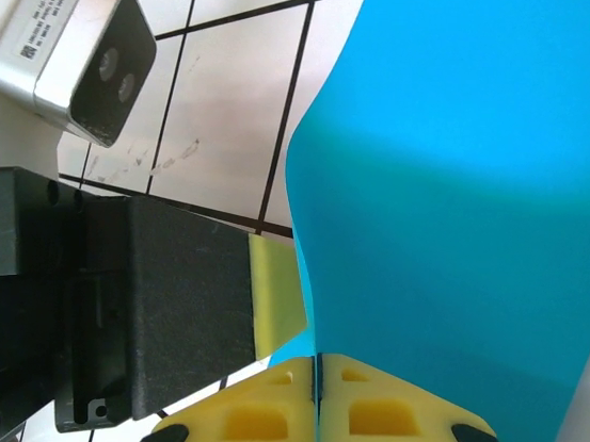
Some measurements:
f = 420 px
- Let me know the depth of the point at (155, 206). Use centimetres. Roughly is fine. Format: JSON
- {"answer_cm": 11}
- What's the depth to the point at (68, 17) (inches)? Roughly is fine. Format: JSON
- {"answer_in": 5}
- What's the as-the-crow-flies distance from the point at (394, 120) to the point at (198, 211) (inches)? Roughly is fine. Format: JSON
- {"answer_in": 4}
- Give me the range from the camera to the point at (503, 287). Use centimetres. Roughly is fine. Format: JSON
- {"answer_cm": 11}
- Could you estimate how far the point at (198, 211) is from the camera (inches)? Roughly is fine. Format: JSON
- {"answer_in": 8}
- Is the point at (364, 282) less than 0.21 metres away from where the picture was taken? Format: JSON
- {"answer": true}
